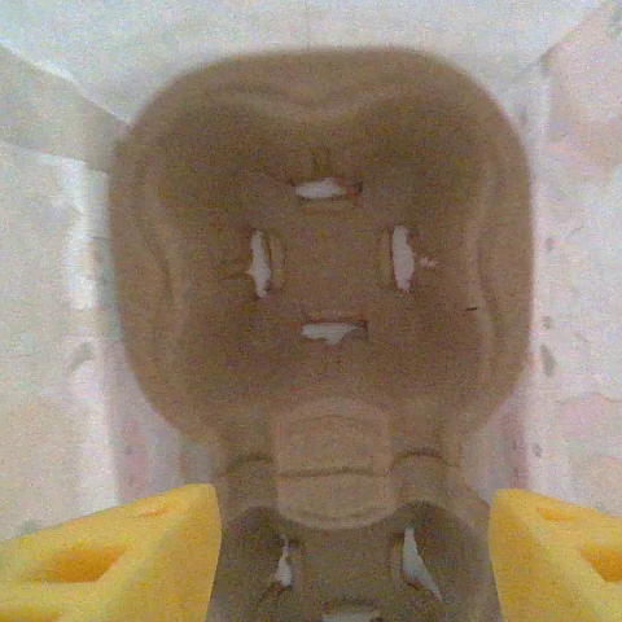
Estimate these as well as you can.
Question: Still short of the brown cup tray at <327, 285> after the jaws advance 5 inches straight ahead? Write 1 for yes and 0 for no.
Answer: 0

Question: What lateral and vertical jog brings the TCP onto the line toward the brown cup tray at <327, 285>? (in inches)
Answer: left by 0.4 inches, up by 0.2 inches

